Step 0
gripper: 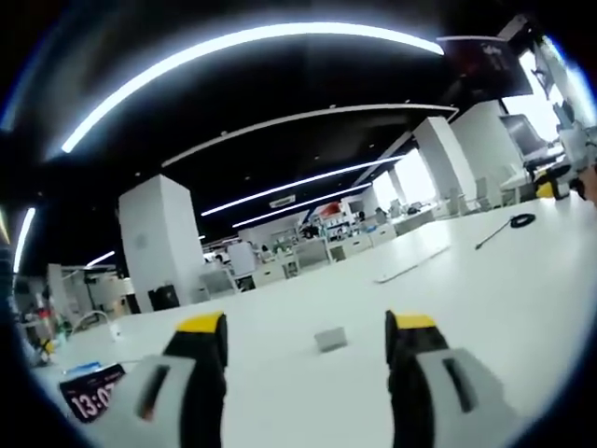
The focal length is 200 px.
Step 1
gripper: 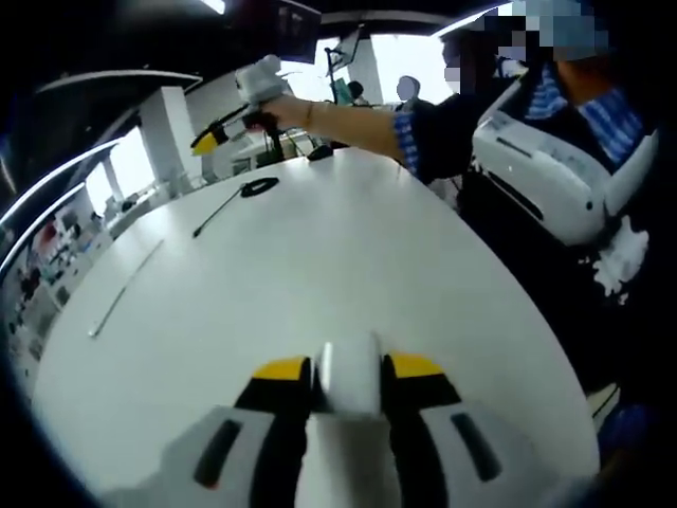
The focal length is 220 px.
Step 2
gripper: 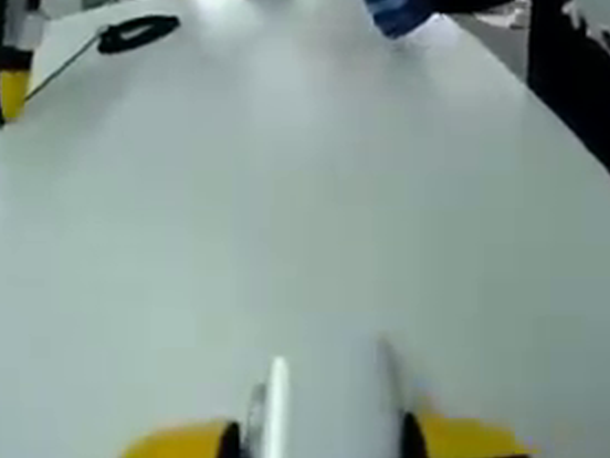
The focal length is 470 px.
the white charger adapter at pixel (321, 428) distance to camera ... 0.1 m
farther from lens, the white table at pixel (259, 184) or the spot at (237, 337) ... the white table at pixel (259, 184)
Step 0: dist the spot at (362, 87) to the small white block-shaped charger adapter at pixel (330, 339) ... 3.3 m
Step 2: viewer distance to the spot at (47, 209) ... 0.2 m
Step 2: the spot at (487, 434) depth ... 0.1 m
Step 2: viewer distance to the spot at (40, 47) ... 0.6 m
